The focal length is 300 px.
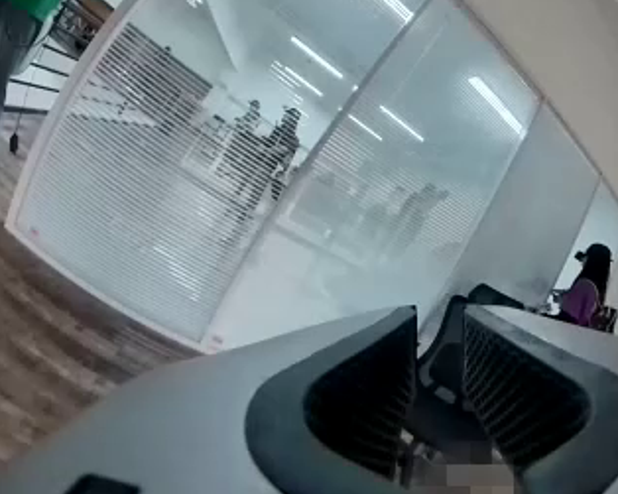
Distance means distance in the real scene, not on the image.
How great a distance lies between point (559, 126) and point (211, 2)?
2.179 m

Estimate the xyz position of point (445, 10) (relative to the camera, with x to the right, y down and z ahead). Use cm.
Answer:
(61.1, -120.8, 109.2)

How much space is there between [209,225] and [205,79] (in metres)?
0.607

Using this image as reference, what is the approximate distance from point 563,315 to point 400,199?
1237 millimetres

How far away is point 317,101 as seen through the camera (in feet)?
4.052

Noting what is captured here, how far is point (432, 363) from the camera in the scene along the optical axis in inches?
58.88

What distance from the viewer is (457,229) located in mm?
1530

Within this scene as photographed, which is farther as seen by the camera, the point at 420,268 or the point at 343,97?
the point at 420,268

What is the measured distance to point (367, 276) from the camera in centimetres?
154.6

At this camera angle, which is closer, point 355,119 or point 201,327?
point 355,119

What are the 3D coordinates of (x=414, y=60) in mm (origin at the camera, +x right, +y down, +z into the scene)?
(453, -900, 1184)

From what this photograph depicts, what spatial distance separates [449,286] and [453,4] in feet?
5.359

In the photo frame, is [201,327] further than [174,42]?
Yes

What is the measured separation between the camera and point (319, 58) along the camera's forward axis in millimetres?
1166

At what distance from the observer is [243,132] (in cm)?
126.1

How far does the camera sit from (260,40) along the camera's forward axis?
112.3 centimetres

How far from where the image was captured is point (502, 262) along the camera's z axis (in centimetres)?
165.7

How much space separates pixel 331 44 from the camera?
1.144 meters

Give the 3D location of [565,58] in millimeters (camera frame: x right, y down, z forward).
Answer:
(1627, -1223, 1173)

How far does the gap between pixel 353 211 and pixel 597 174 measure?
206.9cm

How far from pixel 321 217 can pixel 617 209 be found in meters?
2.670
